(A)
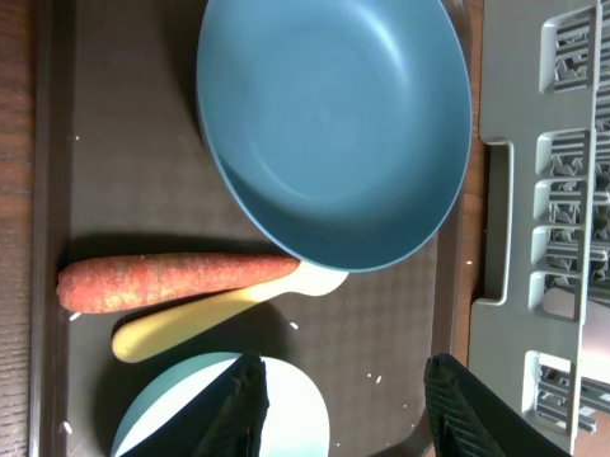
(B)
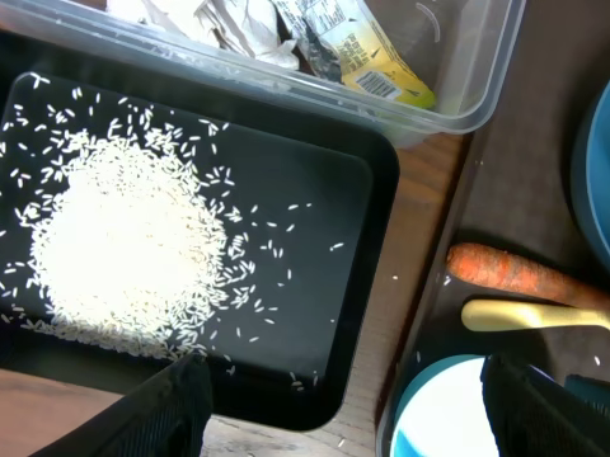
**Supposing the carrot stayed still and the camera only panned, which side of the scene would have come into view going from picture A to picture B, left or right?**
Left.

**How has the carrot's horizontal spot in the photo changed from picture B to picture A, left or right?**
Left.

